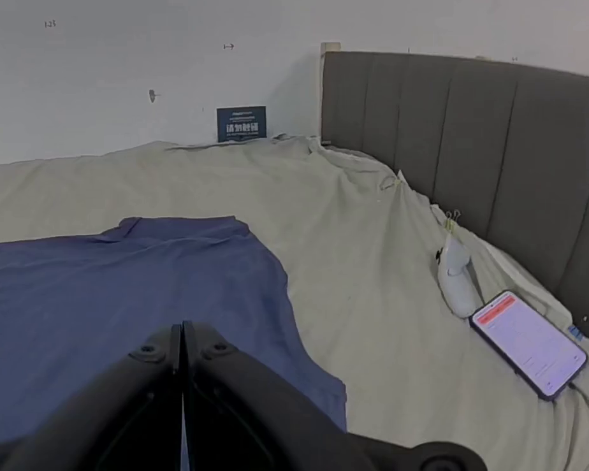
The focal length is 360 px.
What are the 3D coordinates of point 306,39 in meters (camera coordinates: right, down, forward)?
(0.073, -0.679, 1.166)

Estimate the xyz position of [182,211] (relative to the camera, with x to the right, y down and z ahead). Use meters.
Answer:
(-0.211, -0.043, 0.665)

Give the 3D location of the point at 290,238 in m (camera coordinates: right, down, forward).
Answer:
(-0.006, 0.005, 0.599)

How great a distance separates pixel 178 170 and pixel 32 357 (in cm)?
64.4

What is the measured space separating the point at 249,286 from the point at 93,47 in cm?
99.3

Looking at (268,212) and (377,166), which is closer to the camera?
(268,212)

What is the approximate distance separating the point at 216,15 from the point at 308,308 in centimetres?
102.0

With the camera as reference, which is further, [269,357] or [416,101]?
[416,101]

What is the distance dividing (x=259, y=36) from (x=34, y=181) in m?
0.870

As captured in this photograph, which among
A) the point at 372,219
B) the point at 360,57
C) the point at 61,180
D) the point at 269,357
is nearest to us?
the point at 269,357

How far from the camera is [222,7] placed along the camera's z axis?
3.345 ft

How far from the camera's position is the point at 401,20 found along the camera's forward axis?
125.2 centimetres

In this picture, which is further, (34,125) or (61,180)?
(34,125)

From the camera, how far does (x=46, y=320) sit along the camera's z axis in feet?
1.239

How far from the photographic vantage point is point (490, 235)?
1.832ft

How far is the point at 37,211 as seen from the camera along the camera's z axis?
24.46 inches

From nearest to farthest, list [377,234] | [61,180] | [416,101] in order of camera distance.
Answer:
[377,234], [416,101], [61,180]

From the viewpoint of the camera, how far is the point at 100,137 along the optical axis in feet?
3.531

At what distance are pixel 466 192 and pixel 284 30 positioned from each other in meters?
0.880

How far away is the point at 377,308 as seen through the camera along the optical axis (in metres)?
0.467

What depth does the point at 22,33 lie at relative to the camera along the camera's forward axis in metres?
0.814

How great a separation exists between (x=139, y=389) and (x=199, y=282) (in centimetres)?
42.7

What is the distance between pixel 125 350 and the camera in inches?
14.45
